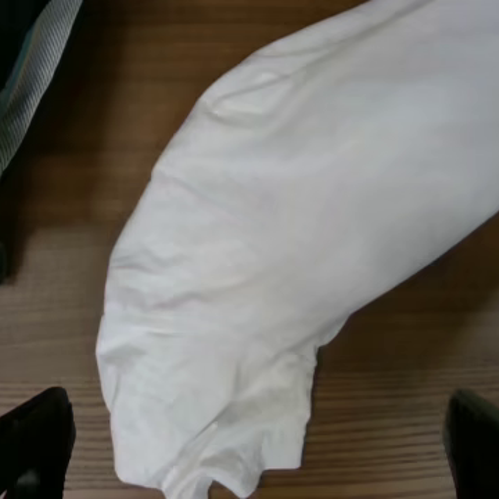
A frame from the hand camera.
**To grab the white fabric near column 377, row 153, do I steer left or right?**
right

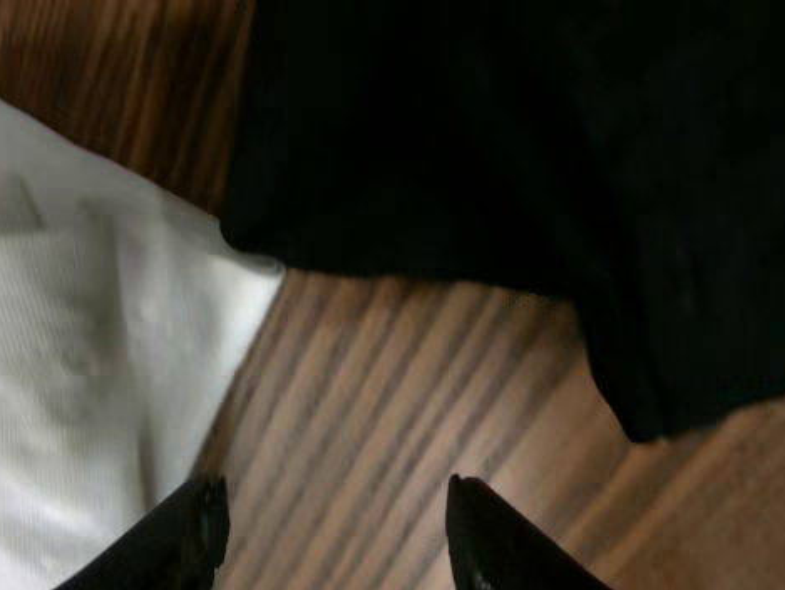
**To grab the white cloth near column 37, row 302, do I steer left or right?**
left

